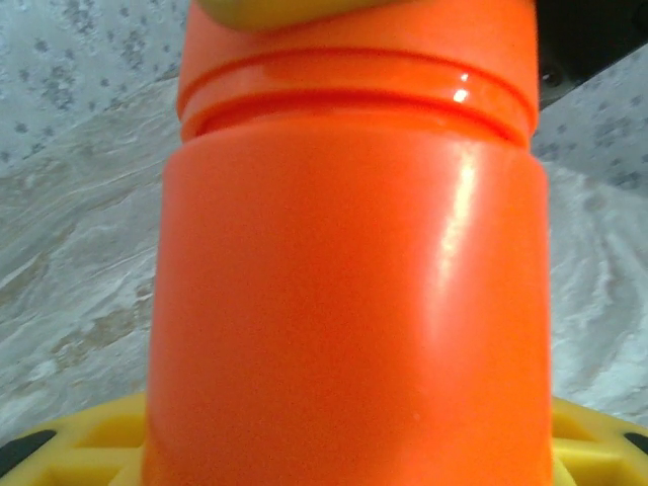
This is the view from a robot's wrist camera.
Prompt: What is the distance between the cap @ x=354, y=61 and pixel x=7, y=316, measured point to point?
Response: Roughly 36.3 centimetres.

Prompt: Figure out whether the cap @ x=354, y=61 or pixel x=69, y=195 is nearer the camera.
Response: The cap @ x=354, y=61.

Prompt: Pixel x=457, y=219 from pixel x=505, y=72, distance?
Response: Roughly 2.2 centimetres.

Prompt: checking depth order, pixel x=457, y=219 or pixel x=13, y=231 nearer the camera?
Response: Pixel x=457, y=219.

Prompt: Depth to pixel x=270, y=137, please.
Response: Roughly 4.8 centimetres.

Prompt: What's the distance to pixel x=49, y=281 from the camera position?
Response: Roughly 32.4 centimetres.

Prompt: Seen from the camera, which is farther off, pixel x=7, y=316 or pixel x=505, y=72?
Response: Pixel x=7, y=316.

